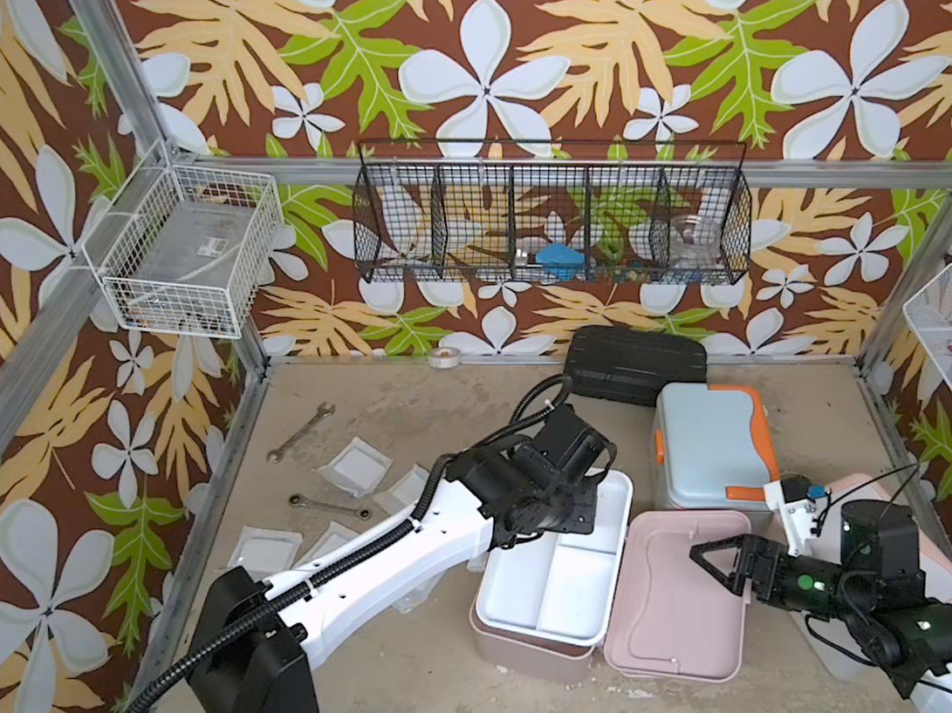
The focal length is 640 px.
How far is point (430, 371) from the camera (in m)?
1.222
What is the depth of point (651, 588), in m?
0.811
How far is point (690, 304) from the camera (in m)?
1.179
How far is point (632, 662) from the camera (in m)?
0.750
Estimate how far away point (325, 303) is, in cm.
117.1
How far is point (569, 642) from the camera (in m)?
0.708
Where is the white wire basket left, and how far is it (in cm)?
(182, 259), 86.6 cm
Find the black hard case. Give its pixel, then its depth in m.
(633, 363), 1.121 m
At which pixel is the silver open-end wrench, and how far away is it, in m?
(323, 409), 1.156 m
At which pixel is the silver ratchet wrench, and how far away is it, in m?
(297, 500), 1.031 m
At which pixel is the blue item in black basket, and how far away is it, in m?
(563, 262), 0.964 m
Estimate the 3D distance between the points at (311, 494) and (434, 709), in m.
0.403
